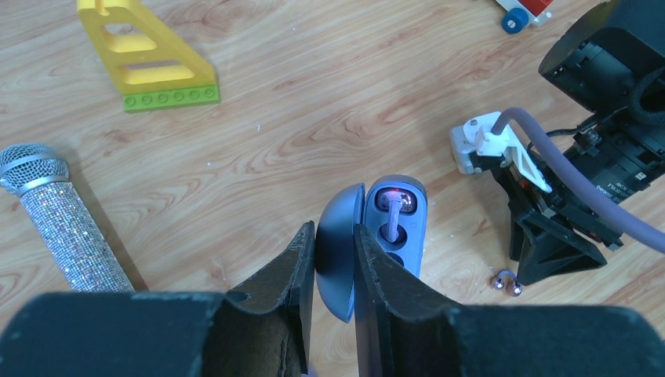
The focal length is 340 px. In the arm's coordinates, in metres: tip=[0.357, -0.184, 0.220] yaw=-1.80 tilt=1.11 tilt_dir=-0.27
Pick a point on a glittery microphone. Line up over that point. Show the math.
Glittery microphone: pixel (33, 166)
Going straight down, the gripper lands at: (335, 231)
Gap right in the image ≈ -0.256 m
Gap up in the image ≈ 0.068 m
Image right, in the arm's axes = (cos(yaw), sin(yaw)) = (cos(-1.80), sin(-1.80)) = (-0.227, -0.974)
Image up, in the arm's axes = (-sin(yaw), cos(yaw)) = (0.974, -0.227)
Move = gap right × image right + gap up × image up = -0.256 × (-0.227, -0.974) + 0.068 × (0.974, -0.227) = (0.124, 0.234) m
Target = tip + move = (0.357, -0.184) + (0.124, 0.234) = (0.481, 0.050) m
Distance to move = √(0.124² + 0.234²) = 0.265 m
Lined up before the move (within 0.02 m)? 0.265 ≥ 0.02, so no
